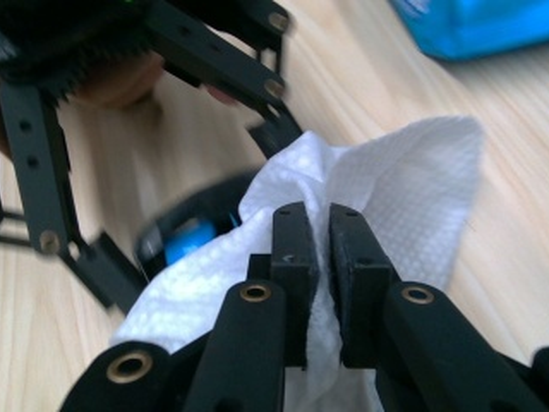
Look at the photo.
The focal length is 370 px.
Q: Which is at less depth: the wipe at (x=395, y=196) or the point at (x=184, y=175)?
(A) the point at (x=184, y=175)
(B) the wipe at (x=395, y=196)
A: B
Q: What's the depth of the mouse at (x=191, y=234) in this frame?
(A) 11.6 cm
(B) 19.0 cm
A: A
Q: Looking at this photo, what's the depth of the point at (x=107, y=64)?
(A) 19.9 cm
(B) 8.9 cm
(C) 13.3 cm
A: C
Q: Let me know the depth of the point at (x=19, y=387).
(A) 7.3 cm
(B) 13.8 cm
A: B
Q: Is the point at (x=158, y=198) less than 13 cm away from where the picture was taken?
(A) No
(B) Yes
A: A
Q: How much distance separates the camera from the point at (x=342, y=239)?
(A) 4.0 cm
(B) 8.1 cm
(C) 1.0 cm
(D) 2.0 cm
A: B
